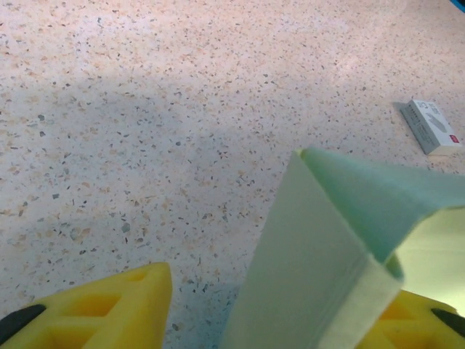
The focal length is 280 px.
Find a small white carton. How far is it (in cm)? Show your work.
Position in the image: (432, 125)
Edges: (412, 100), (447, 155)
Apparent span = √((447 - 412)² + (155 - 100)²) = 65 px
Real span ≈ 6.0 cm
Depth = focal length · real span / apparent span = 280 · 6.0 / 65 = 25.8 cm
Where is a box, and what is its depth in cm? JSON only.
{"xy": [320, 247], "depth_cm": 5.8}
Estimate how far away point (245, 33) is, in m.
0.268
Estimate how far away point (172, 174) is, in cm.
17.0
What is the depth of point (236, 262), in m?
0.155
